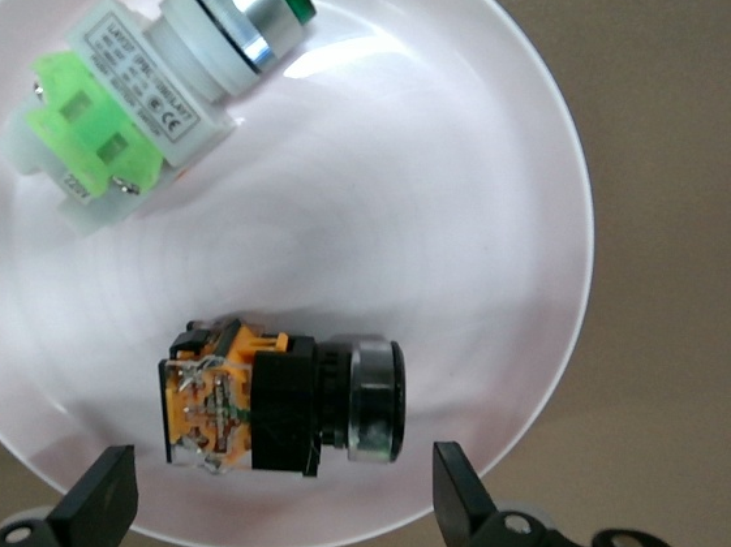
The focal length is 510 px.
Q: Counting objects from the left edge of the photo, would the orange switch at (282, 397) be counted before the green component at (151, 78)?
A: no
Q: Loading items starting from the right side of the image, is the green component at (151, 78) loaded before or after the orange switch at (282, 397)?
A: after
